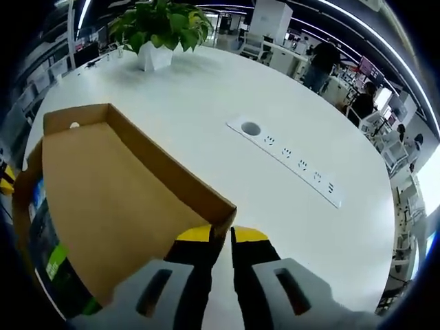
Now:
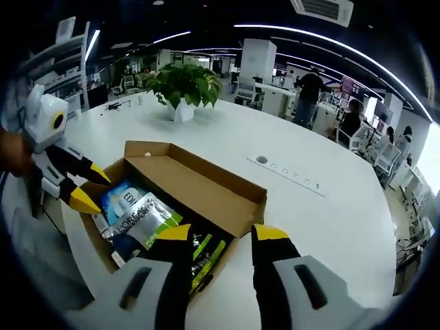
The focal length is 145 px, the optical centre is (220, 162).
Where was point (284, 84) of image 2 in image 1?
[296, 49]
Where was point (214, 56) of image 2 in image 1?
[223, 12]
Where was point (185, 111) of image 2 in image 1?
[157, 57]
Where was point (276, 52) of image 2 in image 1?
[292, 17]
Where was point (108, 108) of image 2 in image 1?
[88, 66]
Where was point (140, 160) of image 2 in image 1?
[60, 137]
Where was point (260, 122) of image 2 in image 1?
[261, 77]
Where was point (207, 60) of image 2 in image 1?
[216, 16]
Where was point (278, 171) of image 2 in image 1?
[274, 153]
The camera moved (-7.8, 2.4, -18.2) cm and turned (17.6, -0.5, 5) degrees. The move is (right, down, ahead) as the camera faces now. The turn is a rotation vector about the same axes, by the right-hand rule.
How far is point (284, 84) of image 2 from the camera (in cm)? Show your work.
Match in image 1: (296, 49)
Lens distortion: too large to triangulate
Estimated depth: about 444.5 cm
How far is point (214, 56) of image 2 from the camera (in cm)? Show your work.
Match in image 1: (223, 12)
Lens distortion: too large to triangulate
Estimated depth: about 514.7 cm
